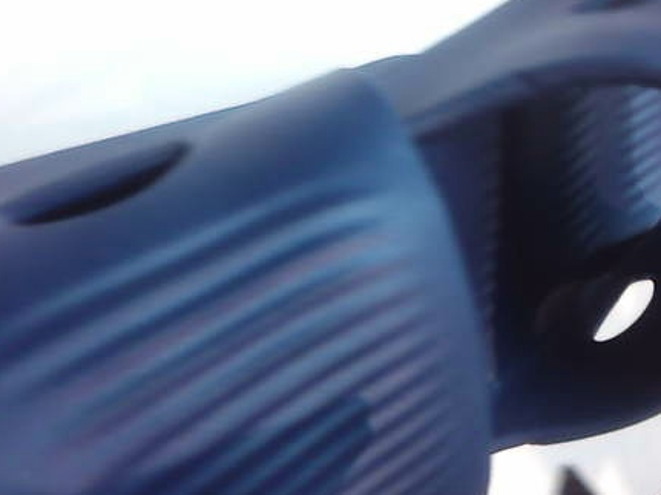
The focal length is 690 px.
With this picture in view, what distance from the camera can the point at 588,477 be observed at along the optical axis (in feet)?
1.293

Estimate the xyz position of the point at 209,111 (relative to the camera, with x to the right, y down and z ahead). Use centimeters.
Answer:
(-3.5, -4.0, 20.5)

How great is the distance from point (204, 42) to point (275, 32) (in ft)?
0.086

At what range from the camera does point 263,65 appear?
216 mm

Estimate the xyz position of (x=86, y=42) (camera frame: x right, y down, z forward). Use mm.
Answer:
(-61, -52, 180)

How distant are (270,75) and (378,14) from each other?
0.181ft

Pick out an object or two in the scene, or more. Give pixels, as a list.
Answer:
- ribbed strap (194, 350)

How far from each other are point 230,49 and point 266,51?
13 mm

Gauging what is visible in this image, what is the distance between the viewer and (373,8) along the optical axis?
246 mm

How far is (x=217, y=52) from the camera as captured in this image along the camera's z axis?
0.673 ft

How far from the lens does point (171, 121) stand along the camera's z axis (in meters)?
0.197

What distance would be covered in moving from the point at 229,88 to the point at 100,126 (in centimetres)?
4.1

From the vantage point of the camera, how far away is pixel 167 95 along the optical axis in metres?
0.196

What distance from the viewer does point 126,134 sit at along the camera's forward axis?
0.619 feet

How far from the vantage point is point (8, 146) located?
6.69 inches
